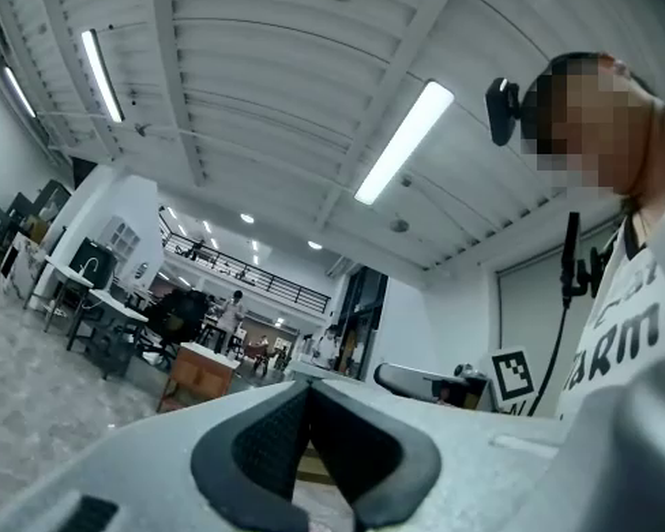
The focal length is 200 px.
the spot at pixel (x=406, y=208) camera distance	7.5ft
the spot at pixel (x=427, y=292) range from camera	10.4ft
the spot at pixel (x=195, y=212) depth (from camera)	13.6ft
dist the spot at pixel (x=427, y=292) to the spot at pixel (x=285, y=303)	11.0ft
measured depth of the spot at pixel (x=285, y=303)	16.7ft
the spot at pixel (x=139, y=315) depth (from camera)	5.8ft
